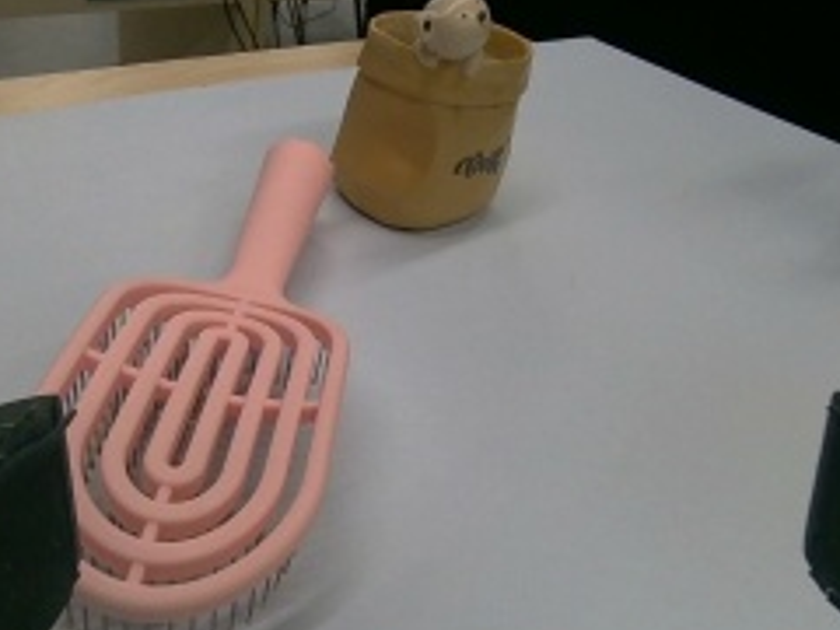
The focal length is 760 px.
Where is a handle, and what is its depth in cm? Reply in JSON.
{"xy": [292, 190], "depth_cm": 29.7}
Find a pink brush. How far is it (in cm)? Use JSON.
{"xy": [197, 372], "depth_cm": 20.2}
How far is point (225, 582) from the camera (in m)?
0.162
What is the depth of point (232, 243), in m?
0.319
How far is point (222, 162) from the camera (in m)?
0.373
